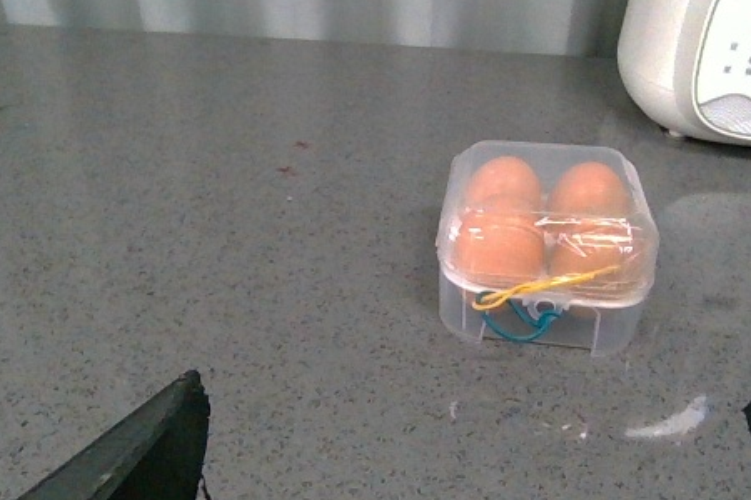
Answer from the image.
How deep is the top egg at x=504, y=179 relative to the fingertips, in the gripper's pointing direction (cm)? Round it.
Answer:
23 centimetres
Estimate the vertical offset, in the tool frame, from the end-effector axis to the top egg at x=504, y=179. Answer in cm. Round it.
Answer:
down: 6 centimetres
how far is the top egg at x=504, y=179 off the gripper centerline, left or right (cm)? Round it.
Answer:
right: 3 centimetres
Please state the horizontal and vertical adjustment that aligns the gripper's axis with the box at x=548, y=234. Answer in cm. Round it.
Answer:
right: 5 centimetres; down: 7 centimetres
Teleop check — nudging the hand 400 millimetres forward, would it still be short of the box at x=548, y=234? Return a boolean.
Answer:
false
